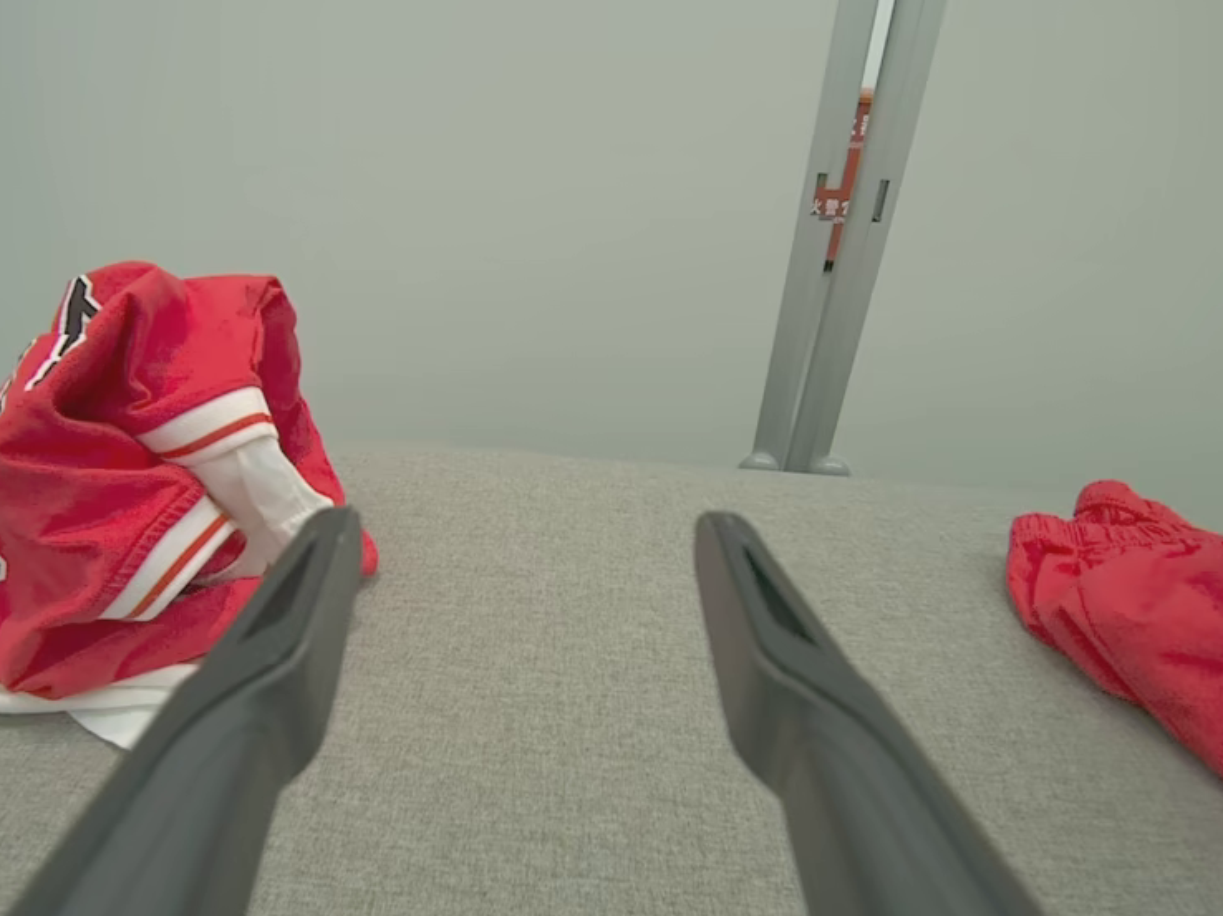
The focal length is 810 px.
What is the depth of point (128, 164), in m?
0.715
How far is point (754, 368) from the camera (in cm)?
76.2
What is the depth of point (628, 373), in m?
0.772
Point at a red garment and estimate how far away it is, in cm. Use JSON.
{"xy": [72, 590], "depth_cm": 26.1}
